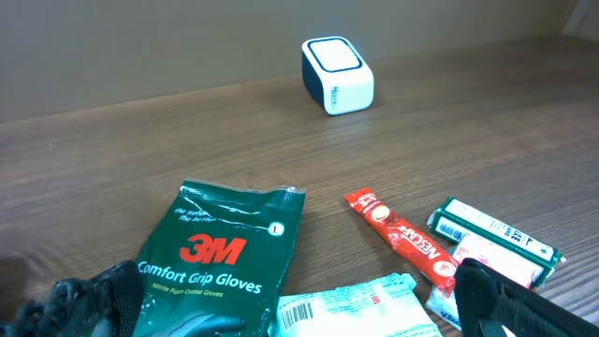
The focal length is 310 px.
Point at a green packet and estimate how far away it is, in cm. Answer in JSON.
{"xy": [212, 261], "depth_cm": 25.3}
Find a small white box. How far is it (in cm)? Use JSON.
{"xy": [338, 76], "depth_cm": 46.1}
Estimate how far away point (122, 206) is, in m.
0.336
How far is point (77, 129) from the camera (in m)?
0.468
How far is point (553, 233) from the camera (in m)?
0.295
